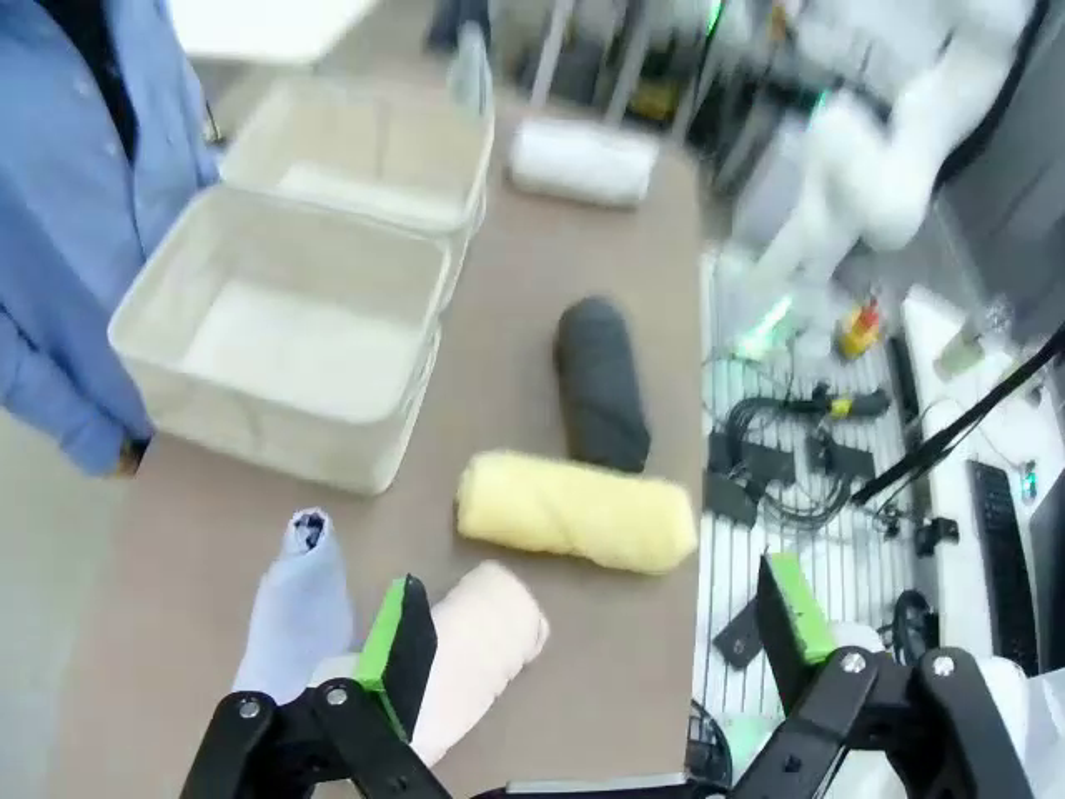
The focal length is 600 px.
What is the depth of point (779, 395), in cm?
96.2
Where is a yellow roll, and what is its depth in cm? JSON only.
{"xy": [530, 503], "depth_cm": 53.5}
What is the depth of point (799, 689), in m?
0.098
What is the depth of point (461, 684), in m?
0.440
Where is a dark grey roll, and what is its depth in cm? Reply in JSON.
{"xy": [608, 433], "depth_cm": 59.7}
